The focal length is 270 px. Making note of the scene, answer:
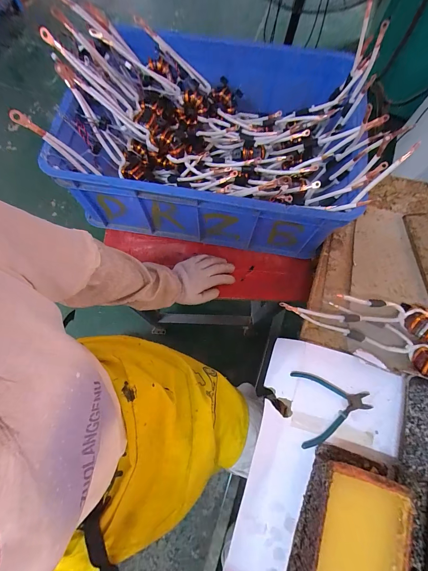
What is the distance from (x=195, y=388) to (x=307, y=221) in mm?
369

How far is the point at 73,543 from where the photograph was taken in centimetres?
36.1

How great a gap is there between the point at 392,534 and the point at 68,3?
3.750 ft

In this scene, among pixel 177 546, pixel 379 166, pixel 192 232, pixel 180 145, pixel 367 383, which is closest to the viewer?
pixel 379 166

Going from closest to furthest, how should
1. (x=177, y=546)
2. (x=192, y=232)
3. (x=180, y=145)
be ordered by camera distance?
(x=180, y=145), (x=192, y=232), (x=177, y=546)

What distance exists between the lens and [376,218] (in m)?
0.650

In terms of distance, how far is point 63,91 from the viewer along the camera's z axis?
1849 mm

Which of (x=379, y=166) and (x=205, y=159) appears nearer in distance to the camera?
(x=379, y=166)

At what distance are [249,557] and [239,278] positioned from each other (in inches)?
19.52

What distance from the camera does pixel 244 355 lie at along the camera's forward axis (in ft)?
3.945

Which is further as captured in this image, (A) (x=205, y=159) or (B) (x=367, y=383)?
(A) (x=205, y=159)

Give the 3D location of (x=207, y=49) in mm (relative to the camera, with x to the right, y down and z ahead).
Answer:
(-14, -516, 582)

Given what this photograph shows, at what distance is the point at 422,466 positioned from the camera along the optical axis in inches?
18.43

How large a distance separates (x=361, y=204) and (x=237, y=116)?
0.429 meters

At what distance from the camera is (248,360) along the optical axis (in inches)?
47.09

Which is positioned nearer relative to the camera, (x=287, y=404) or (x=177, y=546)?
(x=287, y=404)

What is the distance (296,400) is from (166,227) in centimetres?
46.3

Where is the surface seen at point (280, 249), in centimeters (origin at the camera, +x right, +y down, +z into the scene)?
(16.2, -8.7, 65.0)

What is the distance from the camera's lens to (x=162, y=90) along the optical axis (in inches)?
24.23

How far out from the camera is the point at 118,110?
0.595 meters

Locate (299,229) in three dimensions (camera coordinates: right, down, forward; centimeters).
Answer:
(17.4, -11.4, 54.4)

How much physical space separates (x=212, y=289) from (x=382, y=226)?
1.436ft

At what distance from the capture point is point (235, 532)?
43.5 cm
